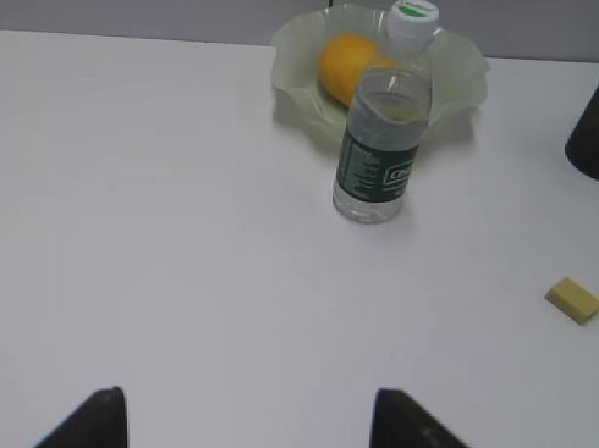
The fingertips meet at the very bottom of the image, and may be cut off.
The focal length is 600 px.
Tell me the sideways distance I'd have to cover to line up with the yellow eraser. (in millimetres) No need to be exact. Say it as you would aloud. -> Right: two hundred forty-two millimetres
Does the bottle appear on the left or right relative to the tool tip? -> Right
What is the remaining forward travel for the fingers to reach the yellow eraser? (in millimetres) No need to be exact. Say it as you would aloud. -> Three hundred eleven millimetres
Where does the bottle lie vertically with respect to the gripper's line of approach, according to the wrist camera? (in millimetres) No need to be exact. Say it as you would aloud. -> Up: thirty-three millimetres
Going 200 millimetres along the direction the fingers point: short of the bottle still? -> Yes
